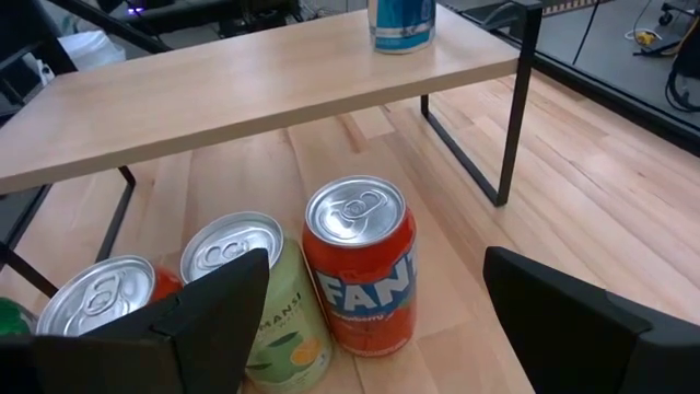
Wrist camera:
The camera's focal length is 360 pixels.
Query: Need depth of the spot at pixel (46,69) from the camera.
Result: about 22.3 inches
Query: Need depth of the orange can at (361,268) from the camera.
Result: about 7.1 inches
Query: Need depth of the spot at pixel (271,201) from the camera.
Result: about 15.5 inches
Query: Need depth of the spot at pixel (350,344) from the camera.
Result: about 9.3 inches
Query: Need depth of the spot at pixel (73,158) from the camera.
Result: about 9.2 inches
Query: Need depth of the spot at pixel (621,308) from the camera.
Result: about 2.6 inches
